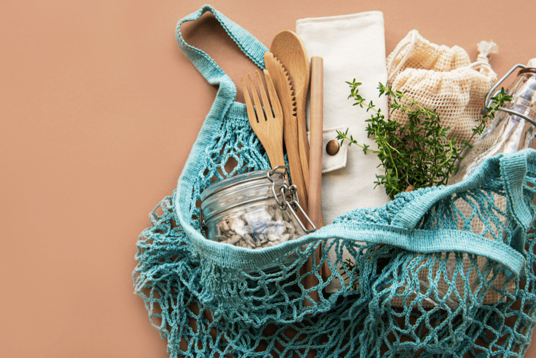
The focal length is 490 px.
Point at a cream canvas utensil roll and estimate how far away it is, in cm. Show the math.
Pixel: (341, 66)
Opposite edges: (339, 286), (346, 16)
Apparent size = sqrt((346 - 339)^2 + (286 - 16)^2) = 270 px
Actual size ≈ 23.1 cm
Distance from the camera = focal length * actual size / apparent size = 490 * 23.1 / 270 = 41.9 cm
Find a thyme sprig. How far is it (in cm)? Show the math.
Pixel: (413, 141)
Opposite edges: (337, 133), (470, 145)
Apparent size = sqrt((470 - 337)^2 + (145 - 133)^2) = 134 px
Actual size ≈ 10.6 cm
Distance from the camera = focal length * actual size / apparent size = 490 * 10.6 / 134 = 38.8 cm
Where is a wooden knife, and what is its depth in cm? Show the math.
Pixel: (288, 123)
Opposite edges: (271, 53), (306, 212)
Apparent size = sqrt((306 - 271)^2 + (212 - 53)^2) = 163 px
Actual size ≈ 13.6 cm
Distance from the camera = focal length * actual size / apparent size = 490 * 13.6 / 163 = 40.9 cm
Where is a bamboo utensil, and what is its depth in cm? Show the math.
Pixel: (316, 151)
Opposite edges: (314, 56), (325, 278)
Apparent size = sqrt((325 - 314)^2 + (278 - 56)^2) = 222 px
Actual size ≈ 18.1 cm
Distance from the camera = focal length * actual size / apparent size = 490 * 18.1 / 222 = 40.0 cm
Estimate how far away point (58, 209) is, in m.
0.434
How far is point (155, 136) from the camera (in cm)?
43.9
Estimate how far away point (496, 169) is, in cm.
33.7
